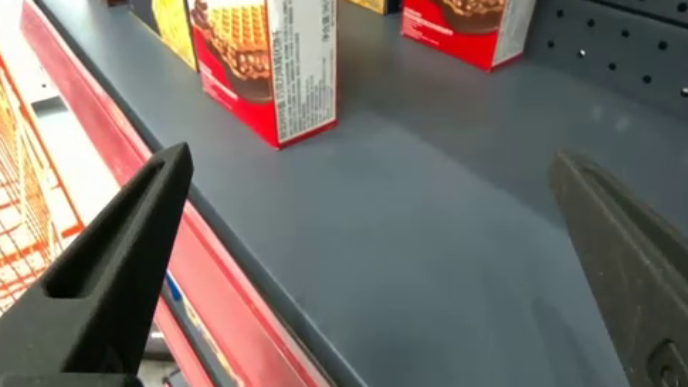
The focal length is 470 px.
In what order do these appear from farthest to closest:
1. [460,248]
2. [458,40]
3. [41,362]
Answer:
[458,40]
[460,248]
[41,362]

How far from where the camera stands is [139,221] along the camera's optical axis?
0.091 meters

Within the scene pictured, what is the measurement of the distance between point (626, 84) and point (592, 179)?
0.261 meters

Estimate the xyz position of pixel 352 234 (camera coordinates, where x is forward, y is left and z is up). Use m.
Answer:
(0.228, -0.004, -0.020)

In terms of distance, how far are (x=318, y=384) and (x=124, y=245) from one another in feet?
0.353

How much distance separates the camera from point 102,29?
1.342 feet

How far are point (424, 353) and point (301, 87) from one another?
0.155m

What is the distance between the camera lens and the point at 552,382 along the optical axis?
0.576ft

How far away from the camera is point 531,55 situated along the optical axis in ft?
1.185

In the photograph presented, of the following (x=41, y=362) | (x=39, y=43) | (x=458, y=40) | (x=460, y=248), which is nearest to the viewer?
(x=41, y=362)

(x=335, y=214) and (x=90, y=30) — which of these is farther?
(x=90, y=30)

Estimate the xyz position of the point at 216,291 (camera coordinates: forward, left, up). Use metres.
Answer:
(0.216, 0.059, -0.045)

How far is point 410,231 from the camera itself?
229 mm

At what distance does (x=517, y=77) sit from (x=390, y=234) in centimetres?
19.0

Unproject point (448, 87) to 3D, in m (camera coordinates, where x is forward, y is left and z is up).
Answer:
(0.332, -0.076, 0.077)

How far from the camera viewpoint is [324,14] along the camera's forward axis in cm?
24.3

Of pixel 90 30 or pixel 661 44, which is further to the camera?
pixel 90 30

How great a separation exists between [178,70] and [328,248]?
0.214m

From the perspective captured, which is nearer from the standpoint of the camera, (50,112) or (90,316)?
(90,316)

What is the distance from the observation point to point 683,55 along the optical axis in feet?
0.937

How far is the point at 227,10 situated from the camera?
0.249m

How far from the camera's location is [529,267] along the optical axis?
215mm

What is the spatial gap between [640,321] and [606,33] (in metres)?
0.290
